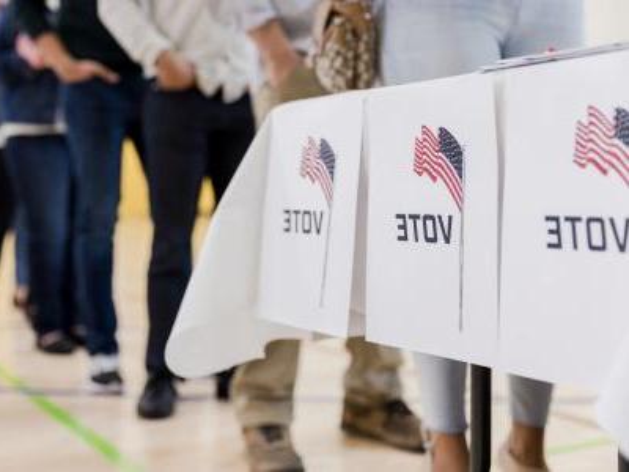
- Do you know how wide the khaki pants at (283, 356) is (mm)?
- 408 millimetres.
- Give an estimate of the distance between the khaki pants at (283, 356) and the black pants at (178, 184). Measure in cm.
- 64.4 centimetres.
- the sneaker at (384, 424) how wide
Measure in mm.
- 113 millimetres.
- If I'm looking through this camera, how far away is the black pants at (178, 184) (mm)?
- 3846 millimetres.
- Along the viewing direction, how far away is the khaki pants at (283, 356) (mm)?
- 3478 millimetres.
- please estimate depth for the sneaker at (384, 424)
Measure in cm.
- 363.2 centimetres.
